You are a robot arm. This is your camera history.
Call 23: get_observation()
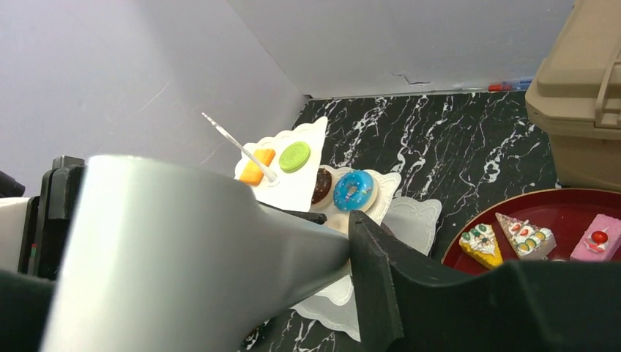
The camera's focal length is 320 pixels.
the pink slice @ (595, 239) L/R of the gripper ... right
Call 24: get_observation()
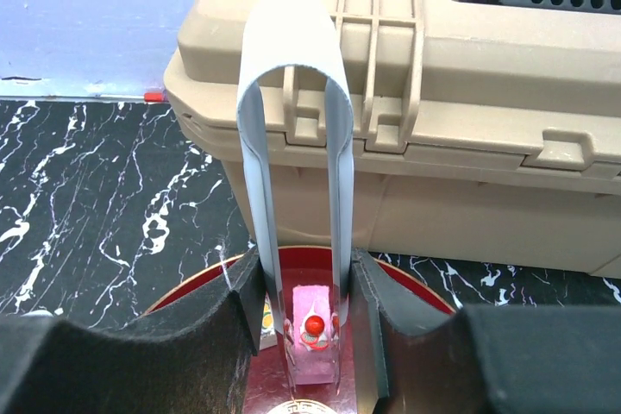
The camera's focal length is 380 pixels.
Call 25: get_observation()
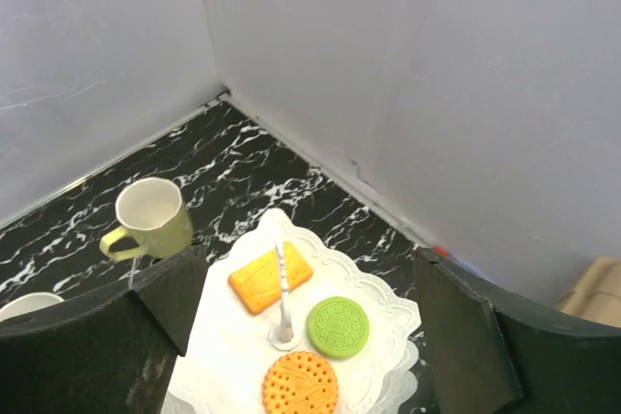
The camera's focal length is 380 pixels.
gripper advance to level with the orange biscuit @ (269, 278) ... 0.057 metres
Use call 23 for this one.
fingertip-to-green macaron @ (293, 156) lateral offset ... left 0.011 metres
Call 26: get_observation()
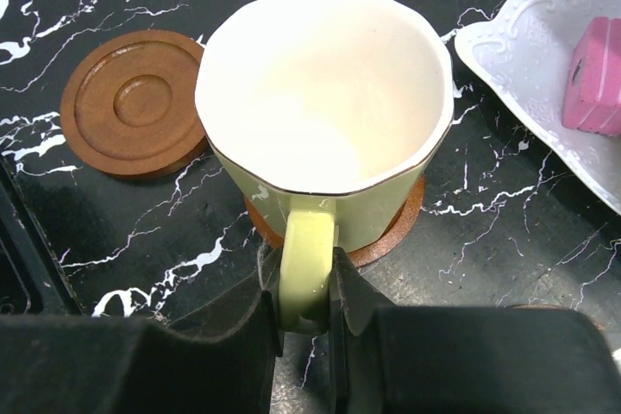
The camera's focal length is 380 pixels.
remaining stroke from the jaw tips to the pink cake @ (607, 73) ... 0.116 metres
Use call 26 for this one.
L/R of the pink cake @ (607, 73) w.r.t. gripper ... right
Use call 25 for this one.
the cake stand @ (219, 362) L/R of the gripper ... left
